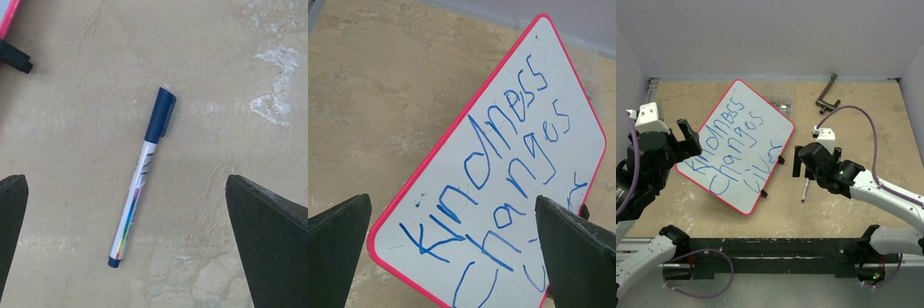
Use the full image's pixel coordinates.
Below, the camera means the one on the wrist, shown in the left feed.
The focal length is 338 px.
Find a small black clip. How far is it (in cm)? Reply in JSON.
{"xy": [5, 54], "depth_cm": 23.7}
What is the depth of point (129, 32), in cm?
26.2
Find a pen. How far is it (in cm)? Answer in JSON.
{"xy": [142, 176], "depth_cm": 26.0}
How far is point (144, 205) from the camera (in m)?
0.262
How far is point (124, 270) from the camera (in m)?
0.264
